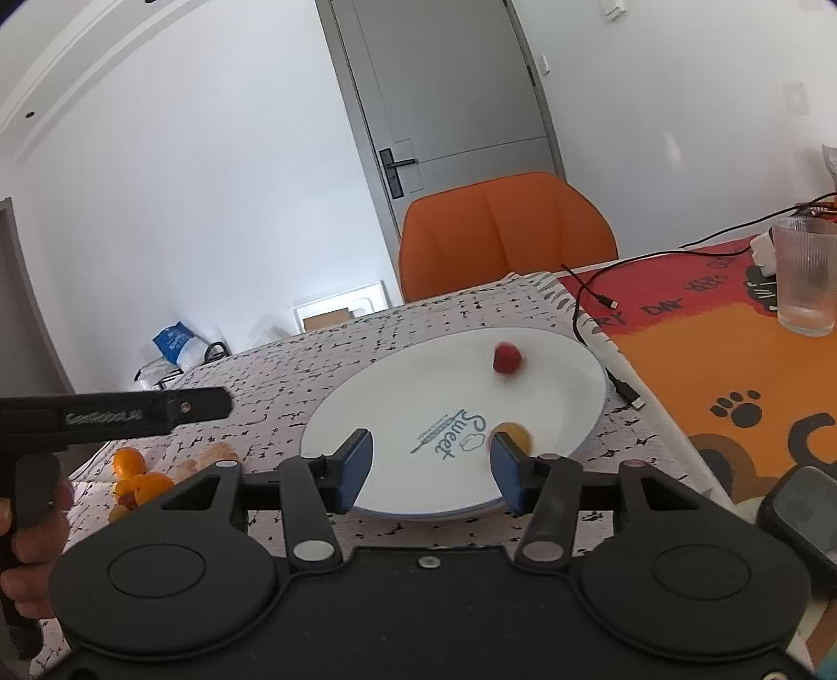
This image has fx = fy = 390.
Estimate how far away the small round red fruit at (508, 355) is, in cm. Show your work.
Physical span: about 2.6 cm
Opposite edges: (506, 376), (510, 343)
Apparent span = sqrt((510 - 506)^2 + (376 - 343)^2) = 33 px
Depth = focal length * physical span / apparent span = 390 * 2.6 / 33 = 30.7 cm
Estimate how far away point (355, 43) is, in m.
1.377
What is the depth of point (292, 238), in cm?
174.0
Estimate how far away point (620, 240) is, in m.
1.261
